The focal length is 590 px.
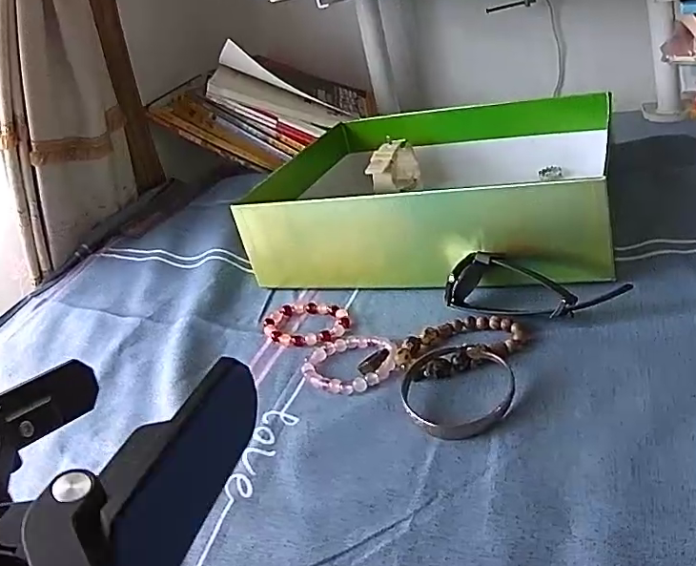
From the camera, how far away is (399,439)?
11.58 inches

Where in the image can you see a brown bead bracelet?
[465,341]

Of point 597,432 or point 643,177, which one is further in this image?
point 643,177

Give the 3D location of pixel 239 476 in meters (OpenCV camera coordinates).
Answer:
(-0.062, 0.103, 0.300)

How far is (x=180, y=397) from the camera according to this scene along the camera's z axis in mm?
372

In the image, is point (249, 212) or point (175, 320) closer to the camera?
point (249, 212)

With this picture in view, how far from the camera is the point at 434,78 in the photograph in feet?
2.447

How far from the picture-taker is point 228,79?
0.663 meters

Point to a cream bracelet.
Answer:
(391, 166)

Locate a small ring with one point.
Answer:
(548, 171)

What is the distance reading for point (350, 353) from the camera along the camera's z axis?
14.67 inches

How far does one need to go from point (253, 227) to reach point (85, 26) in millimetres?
377

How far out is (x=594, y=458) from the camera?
24.2 cm

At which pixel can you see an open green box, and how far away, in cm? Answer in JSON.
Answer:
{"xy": [418, 231], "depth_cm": 38.4}

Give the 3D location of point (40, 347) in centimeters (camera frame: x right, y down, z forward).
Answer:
(-29.0, 6.9, 49.3)

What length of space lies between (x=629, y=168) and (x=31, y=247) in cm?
64.6

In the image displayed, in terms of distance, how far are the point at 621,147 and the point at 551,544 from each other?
16.72 inches

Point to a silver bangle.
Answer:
(458,398)

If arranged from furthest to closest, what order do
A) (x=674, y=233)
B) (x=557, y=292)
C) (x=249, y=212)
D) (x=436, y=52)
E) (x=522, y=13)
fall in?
(x=436, y=52) → (x=522, y=13) → (x=249, y=212) → (x=674, y=233) → (x=557, y=292)

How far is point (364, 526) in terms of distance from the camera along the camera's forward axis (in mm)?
252

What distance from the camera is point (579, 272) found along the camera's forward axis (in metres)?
0.353

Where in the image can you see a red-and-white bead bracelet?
(305, 324)

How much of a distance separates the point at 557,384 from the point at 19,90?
59.6 cm
